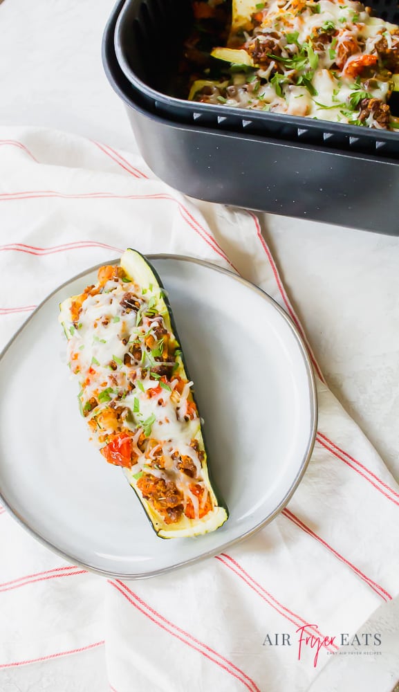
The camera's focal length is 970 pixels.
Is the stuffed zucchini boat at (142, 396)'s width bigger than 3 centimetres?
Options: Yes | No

Yes

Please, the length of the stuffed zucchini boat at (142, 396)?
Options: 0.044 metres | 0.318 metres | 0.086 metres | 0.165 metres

0.165 metres

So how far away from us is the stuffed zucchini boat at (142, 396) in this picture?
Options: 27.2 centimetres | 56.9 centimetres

56.9 centimetres

